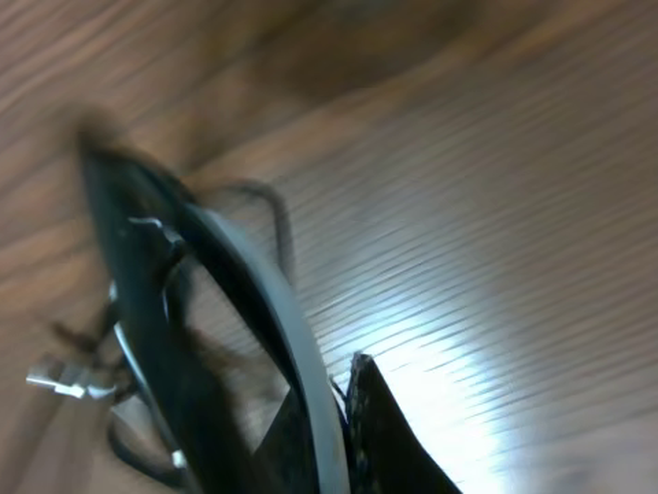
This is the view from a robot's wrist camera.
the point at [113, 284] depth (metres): 0.20
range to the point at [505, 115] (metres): 0.17
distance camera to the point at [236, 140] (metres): 0.18
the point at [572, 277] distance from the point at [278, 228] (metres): 0.12
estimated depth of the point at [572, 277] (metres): 0.18
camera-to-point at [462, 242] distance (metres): 0.18
